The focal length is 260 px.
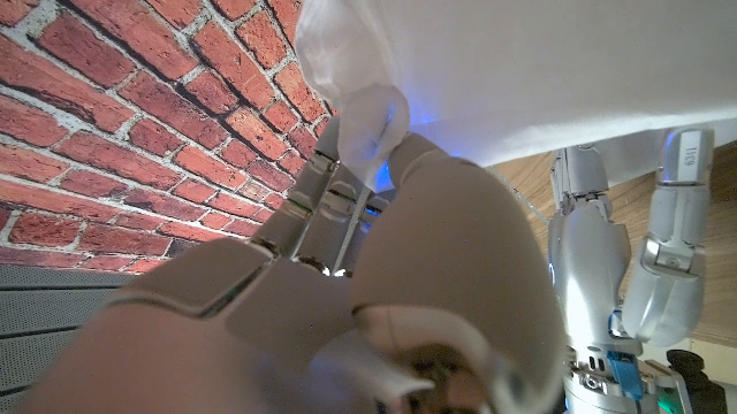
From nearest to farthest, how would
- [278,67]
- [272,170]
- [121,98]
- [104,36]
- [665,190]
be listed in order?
[665,190] < [104,36] < [121,98] < [278,67] < [272,170]

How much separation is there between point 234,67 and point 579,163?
552 mm

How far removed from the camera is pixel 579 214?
7.30 inches

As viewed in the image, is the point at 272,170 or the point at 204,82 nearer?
the point at 204,82

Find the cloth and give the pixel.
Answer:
(374,121)

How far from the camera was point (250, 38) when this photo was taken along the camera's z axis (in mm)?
461

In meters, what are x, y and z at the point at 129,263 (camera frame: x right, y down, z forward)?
(-0.645, 0.118, 0.680)

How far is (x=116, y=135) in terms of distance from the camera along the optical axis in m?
0.446

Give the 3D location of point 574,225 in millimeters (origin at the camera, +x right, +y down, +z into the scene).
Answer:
(146, 7, 186)

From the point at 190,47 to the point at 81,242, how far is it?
1.536 feet

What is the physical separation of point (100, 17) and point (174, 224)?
46.1 cm

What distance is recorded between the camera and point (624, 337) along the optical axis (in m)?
0.174

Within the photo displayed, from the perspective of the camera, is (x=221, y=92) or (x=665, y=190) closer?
(x=665, y=190)

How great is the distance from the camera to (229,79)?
491 mm

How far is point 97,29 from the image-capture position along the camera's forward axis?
0.342 metres

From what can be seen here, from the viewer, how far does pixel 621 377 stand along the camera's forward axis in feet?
0.557

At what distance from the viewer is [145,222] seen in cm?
61.6

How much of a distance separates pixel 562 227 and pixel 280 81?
572 mm
